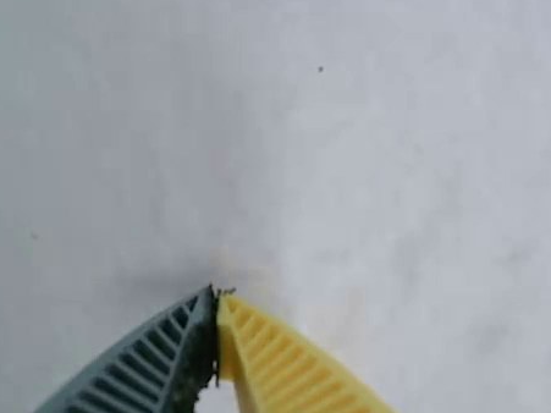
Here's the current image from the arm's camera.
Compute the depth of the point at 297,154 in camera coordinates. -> ~123 mm.
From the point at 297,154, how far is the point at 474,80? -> ~42 mm.
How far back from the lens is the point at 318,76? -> ~121 mm.
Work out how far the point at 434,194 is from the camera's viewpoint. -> ~126 mm.
